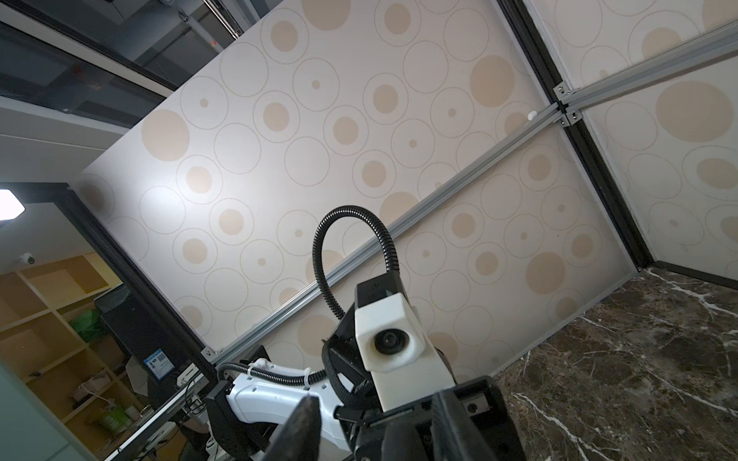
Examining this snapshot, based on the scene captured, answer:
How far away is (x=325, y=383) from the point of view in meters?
0.35

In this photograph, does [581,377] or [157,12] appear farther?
[157,12]

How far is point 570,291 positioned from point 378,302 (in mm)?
787

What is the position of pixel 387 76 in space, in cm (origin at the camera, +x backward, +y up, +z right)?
(-68.1, 32.7, 4.4)

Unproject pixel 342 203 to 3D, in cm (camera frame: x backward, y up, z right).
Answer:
(-71.2, 5.8, -6.2)

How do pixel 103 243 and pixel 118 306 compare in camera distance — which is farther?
pixel 118 306

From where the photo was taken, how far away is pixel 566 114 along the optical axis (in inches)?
26.37

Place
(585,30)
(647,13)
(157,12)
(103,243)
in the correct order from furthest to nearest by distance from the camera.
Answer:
(157,12) → (103,243) → (585,30) → (647,13)

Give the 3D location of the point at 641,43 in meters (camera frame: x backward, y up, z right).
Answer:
(-0.482, 0.289, 0.450)

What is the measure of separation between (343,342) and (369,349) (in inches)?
4.30

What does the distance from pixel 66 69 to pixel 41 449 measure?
2.23m

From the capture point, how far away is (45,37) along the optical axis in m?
1.49

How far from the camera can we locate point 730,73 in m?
0.40

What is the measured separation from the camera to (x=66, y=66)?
2.03m

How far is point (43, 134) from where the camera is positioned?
79.54 inches

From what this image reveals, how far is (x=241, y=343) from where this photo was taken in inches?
28.50

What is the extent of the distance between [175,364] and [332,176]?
0.68 meters

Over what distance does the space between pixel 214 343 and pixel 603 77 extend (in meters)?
1.01

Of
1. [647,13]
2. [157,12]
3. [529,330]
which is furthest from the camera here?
[157,12]

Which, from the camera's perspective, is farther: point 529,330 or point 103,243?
point 529,330

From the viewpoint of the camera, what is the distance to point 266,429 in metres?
0.40

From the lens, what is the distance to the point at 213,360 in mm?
723

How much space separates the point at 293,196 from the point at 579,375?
2.308 feet
